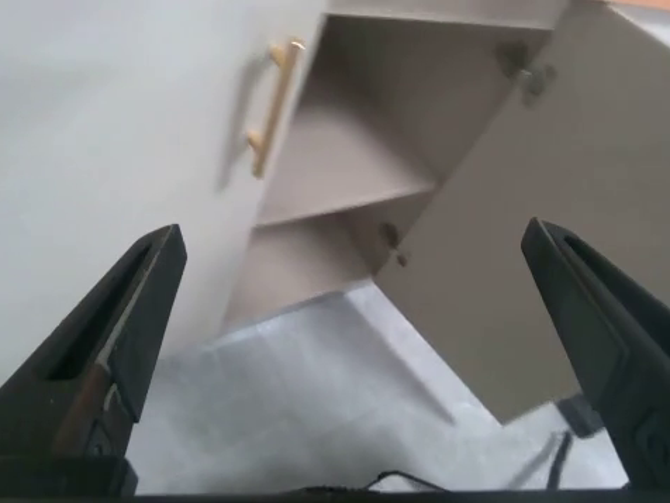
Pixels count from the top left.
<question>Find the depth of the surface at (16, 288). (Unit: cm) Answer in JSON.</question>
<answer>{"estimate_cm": 41.5}</answer>
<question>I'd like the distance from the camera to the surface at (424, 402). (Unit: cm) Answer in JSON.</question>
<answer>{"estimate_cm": 99.6}</answer>
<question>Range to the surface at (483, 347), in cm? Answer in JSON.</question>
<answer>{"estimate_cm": 85.0}</answer>
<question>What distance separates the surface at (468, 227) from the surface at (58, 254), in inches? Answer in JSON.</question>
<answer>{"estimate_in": 23.8}</answer>
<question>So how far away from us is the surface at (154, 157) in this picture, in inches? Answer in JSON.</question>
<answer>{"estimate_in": 15.0}</answer>
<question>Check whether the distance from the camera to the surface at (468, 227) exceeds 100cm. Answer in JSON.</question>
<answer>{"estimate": false}</answer>
